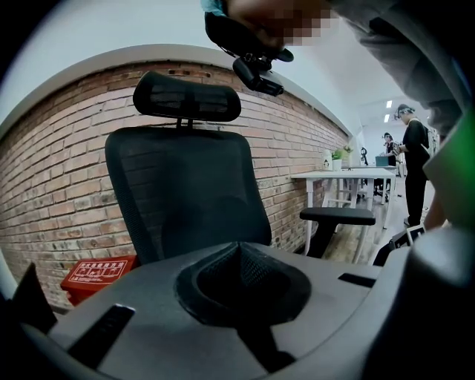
Prompt: is the backrest at (x=185, y=194) further away than 16 cm from cam
Response: yes

Prompt: Compared to the surface at (x=225, y=146), how much farther from the lens is the surface at (x=288, y=108), in cm? Number only.
Response: 37.8

Prompt: From where this photo was taken, how far away is the surface at (x=279, y=132), in cm? Number only.
Response: 72.3

Prompt: Am I right that the surface at (x=311, y=218) is closer to the camera than the surface at (x=145, y=184), or not?
Response: no

Prompt: Estimate depth: the surface at (x=297, y=236). Measure in cm. Number only.
Response: 84.7

Prompt: What's the z-distance of the surface at (x=156, y=225) from the camera, in cm? Number only.
Response: 25.2

Prompt: Quick check: how far is the surface at (x=311, y=218) from the surface at (x=225, y=146), in cm? Number only.
Response: 40.9

